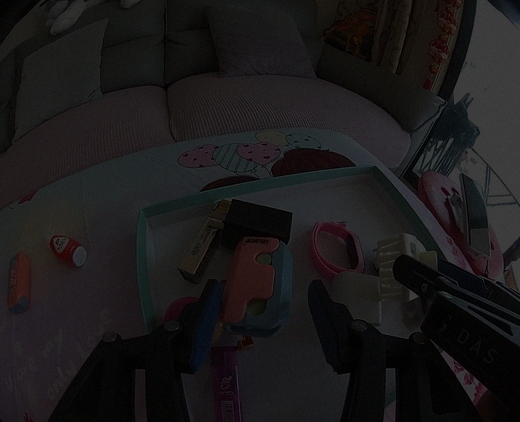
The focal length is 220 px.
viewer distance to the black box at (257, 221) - 16.2 cm
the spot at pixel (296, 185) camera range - 23.4 cm
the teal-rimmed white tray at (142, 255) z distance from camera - 15.5 cm
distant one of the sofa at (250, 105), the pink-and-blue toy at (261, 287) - the sofa
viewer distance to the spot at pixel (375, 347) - 5.7 cm
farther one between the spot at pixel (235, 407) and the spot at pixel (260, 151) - the spot at pixel (260, 151)
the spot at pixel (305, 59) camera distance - 70.5 cm
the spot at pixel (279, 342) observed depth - 14.2 cm
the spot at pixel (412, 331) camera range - 14.7 cm
